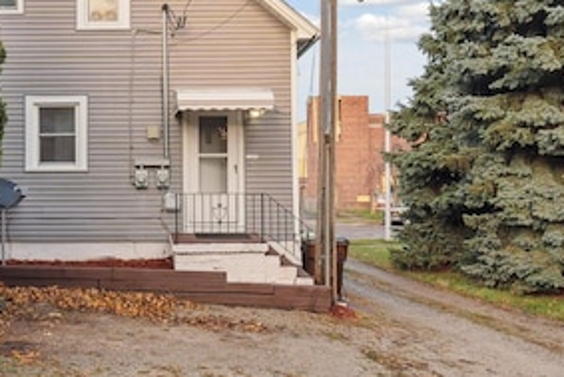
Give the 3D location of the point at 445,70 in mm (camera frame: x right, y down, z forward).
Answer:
(3146, -2396, 13416)

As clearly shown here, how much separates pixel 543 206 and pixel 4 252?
28.9 ft

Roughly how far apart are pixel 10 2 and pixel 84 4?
4.23ft

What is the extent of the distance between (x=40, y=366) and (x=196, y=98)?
18.8 feet

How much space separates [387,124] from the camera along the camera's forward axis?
15.2 meters

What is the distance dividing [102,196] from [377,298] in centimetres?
492

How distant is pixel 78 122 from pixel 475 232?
8.17m

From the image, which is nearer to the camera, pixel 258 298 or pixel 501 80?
pixel 258 298

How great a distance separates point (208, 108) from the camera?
9942 millimetres

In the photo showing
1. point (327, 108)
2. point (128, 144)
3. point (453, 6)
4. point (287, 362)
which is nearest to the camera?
point (287, 362)

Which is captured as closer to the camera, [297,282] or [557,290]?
[297,282]

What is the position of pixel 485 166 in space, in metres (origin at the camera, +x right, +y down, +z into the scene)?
(3.48, -0.44, 12.25)

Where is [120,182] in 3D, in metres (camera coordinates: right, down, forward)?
(-2.72, -0.09, 10.31)

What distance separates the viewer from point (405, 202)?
47.3 feet

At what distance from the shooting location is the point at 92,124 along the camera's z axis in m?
10.2

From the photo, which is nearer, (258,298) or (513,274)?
(258,298)

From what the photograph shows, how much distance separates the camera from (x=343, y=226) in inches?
1145

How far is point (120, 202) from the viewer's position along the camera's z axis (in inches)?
406

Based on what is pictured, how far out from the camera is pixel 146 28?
10.3 metres

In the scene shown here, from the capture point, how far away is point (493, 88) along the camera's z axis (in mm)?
12439

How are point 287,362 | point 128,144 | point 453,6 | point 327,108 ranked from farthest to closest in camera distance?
1. point 453,6
2. point 128,144
3. point 327,108
4. point 287,362

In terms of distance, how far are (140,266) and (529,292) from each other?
6.43 metres

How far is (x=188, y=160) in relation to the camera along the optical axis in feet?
34.8
